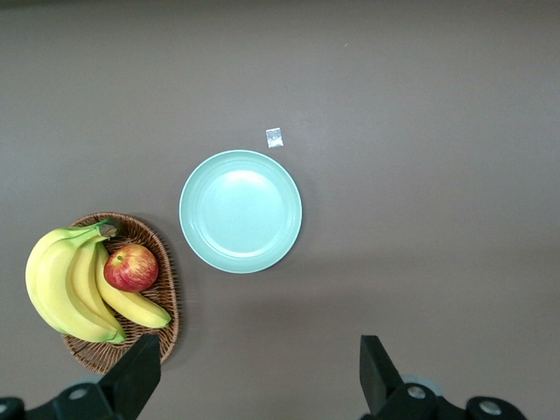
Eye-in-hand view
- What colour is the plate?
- The plate is a pale turquoise.
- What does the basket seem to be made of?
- Woven wicker
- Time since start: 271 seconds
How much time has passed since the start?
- 271 seconds
- Depth of the point at x=418, y=308 from the viewer? Answer in mm. Reply in plain English.
- Depth: 559 millimeters.
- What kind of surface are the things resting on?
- A plain, smooth grey surface
- Length of the straight line joining the small white scrap at x=275, y=137 and the point at x=485, y=251? Answer in mm. Reply in plain English.
- Straight line: 389 millimeters.
